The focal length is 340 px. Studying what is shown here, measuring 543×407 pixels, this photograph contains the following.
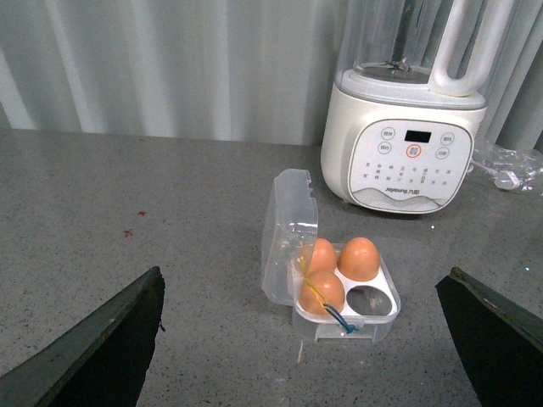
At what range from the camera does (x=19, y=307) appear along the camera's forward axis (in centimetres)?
32.6

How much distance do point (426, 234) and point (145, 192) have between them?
0.421m

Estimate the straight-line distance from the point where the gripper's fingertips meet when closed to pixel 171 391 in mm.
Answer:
221

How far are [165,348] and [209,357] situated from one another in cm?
4.0

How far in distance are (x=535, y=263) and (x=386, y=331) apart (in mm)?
267

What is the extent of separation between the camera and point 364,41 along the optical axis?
0.485 metres

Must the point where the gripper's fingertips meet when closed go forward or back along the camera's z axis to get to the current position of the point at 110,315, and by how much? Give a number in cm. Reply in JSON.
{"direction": "back", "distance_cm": 2.6}

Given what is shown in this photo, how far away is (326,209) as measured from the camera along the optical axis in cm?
51.3

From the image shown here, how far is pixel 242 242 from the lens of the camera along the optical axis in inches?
17.01

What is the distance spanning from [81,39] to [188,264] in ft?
1.694

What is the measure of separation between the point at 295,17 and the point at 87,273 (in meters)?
0.534

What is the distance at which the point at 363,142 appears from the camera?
0.432 meters

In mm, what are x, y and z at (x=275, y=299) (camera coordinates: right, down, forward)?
(4, 81, 302)

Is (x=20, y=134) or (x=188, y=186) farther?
(x=20, y=134)

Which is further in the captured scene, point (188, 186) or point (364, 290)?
point (188, 186)

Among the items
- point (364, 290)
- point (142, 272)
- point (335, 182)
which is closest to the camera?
point (364, 290)

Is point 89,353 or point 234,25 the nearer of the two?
point 89,353

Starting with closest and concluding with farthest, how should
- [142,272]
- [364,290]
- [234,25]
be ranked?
[364,290]
[142,272]
[234,25]

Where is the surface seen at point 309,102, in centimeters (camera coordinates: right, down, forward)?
(7.7, -21.5, 68.3)

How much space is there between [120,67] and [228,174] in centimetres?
31.0

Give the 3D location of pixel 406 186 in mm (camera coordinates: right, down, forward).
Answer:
(183, -30, 455)

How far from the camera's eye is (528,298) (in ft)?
1.232

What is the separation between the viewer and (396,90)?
431 mm

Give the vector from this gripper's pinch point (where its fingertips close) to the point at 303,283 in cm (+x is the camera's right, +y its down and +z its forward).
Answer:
(1.9, 4.4, 19.5)

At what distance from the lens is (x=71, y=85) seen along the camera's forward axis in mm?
673

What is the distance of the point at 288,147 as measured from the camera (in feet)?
2.392

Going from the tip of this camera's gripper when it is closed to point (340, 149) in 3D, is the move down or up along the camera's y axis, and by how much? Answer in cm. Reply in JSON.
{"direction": "up", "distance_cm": 10.3}
